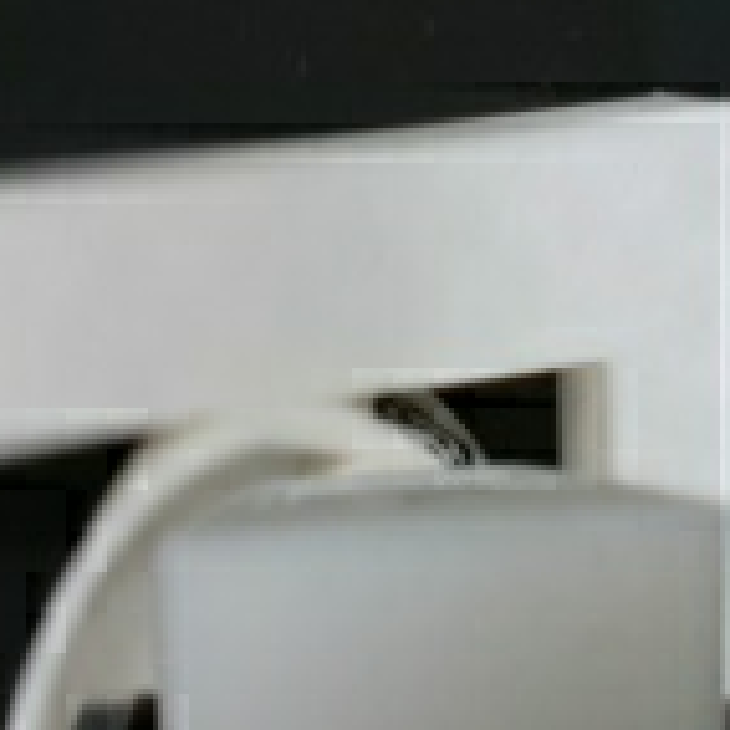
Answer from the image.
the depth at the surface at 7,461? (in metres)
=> 0.149 m
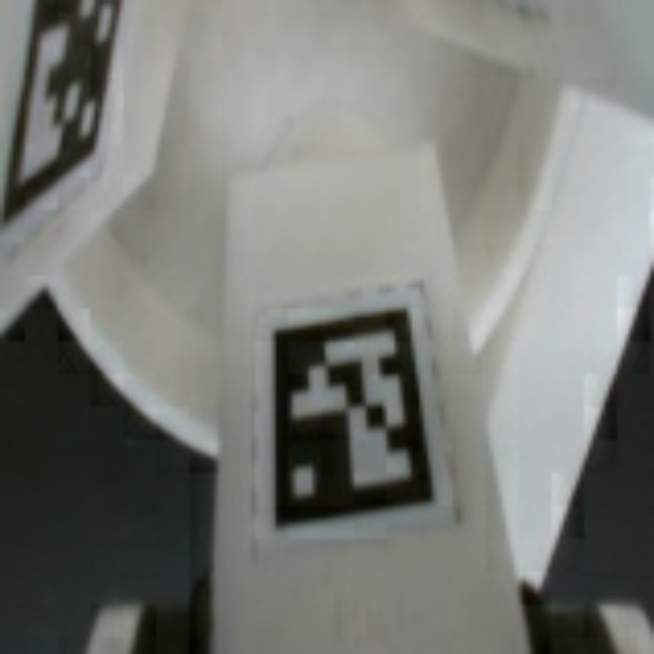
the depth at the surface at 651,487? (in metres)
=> 0.164 m
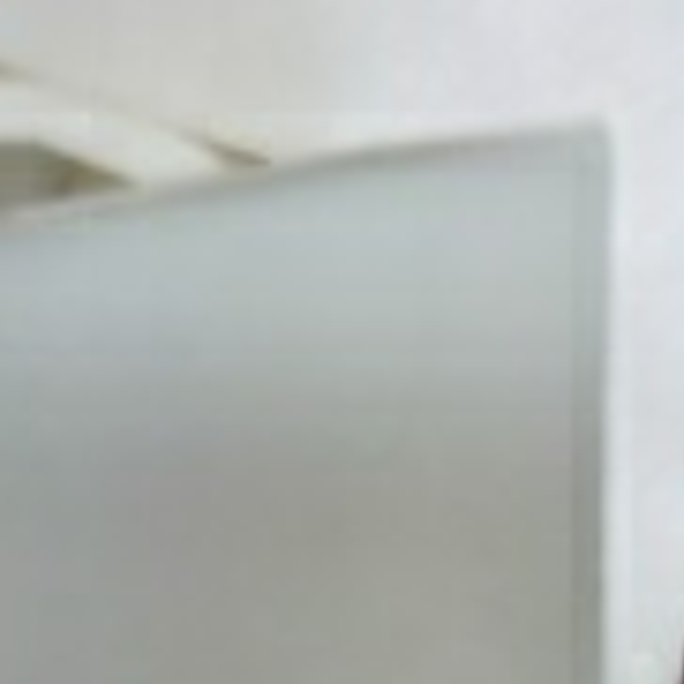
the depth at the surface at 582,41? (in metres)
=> 0.125 m
